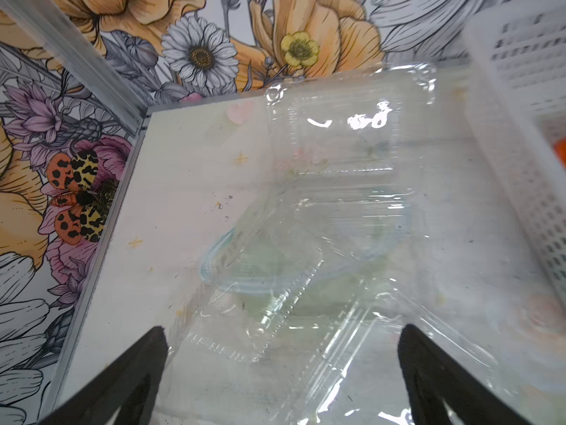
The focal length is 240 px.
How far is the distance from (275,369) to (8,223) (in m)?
0.386

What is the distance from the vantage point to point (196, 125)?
43.6 cm

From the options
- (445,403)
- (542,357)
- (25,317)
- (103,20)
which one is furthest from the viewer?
(103,20)

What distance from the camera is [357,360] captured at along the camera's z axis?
0.247m

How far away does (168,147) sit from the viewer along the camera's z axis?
0.435 m

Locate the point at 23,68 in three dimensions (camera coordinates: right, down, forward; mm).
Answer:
(-369, -192, 337)

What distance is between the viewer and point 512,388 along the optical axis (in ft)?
0.693

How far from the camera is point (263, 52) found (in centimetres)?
38.6

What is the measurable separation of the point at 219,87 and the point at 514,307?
20.25 inches

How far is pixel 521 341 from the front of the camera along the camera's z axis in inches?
8.66

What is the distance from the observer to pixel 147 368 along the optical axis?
0.085m

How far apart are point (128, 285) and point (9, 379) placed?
0.152m

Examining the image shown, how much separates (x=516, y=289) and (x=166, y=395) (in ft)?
1.276

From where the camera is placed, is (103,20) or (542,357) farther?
(103,20)

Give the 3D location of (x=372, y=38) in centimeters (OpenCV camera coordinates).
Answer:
(13.7, -24.7, 35.2)

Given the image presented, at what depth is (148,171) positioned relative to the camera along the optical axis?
42.7 centimetres

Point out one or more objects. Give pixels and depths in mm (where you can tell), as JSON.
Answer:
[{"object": "empty clear container", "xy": [284, 265]}, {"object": "metal frame post", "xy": [115, 103], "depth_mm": 446}]

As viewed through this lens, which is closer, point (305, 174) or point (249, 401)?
point (249, 401)
